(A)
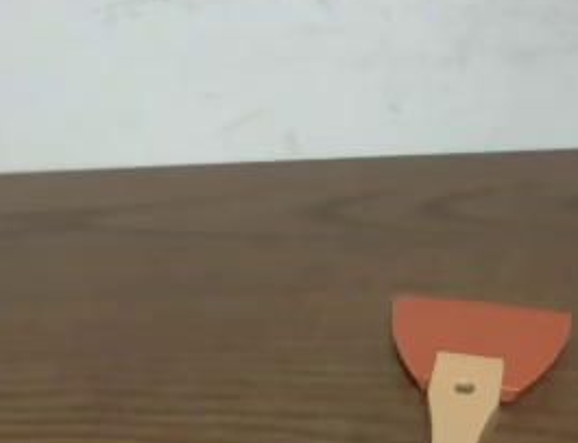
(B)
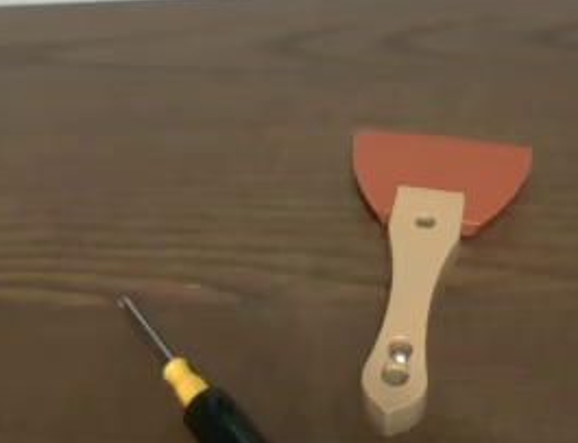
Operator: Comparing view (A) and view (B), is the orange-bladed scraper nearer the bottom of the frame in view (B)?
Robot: no
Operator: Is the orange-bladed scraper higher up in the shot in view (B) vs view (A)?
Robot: yes
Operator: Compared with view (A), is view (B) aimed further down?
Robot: yes
